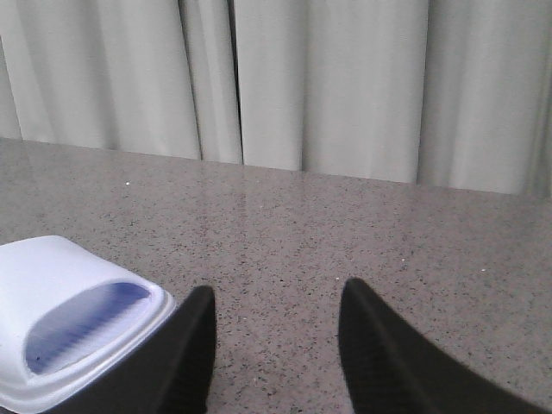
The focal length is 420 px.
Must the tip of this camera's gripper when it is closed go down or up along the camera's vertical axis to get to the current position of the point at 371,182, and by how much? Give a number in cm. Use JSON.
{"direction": "up", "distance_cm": 5.4}

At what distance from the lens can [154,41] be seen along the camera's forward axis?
0.63 meters

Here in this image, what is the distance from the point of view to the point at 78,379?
0.19 meters

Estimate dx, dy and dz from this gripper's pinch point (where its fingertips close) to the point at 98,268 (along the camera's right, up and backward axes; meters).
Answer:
(-0.109, -0.010, -0.138)

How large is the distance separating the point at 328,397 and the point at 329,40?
1.520ft

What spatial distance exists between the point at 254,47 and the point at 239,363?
43.1cm

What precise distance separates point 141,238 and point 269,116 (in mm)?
265

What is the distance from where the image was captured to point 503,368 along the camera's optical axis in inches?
11.70

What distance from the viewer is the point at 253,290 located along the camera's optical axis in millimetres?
378

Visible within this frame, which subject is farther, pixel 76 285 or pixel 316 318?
pixel 316 318

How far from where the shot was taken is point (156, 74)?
0.65 m

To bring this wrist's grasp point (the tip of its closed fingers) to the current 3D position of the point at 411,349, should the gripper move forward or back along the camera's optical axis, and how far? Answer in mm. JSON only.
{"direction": "back", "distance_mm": 39}

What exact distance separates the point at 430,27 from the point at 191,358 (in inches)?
21.52

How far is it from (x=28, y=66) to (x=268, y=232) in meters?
0.53

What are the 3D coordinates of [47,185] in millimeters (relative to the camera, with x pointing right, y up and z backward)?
(-324, 19, -597)

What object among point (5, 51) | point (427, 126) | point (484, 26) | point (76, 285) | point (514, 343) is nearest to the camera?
point (76, 285)

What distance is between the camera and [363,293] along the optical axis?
0.335 feet

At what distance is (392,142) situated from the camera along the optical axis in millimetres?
579

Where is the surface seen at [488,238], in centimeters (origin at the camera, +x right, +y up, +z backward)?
(22.6, -4.3, -45.9)

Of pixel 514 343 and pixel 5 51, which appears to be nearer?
pixel 514 343

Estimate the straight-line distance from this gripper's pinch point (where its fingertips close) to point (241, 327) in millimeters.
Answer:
231

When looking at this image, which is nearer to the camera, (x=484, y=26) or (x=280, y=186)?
(x=484, y=26)

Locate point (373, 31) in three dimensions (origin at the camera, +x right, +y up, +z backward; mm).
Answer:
(121, 213, -541)

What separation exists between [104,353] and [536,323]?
32.1 centimetres

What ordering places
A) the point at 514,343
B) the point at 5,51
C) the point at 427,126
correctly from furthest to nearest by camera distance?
1. the point at 5,51
2. the point at 427,126
3. the point at 514,343

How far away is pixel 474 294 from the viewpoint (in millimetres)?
372

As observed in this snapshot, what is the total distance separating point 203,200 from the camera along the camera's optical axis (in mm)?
548
